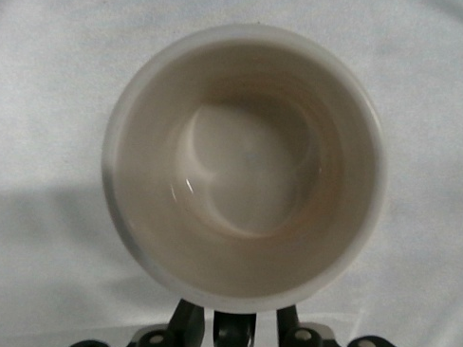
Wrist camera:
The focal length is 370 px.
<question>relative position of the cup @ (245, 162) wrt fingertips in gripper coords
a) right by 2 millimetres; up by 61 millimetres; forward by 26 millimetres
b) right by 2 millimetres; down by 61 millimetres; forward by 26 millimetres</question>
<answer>a</answer>
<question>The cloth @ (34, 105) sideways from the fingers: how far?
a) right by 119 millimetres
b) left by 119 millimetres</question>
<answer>b</answer>
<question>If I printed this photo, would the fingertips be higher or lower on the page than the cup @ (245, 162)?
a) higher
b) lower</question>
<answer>b</answer>
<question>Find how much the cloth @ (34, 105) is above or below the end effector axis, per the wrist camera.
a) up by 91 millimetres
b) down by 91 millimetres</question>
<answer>a</answer>
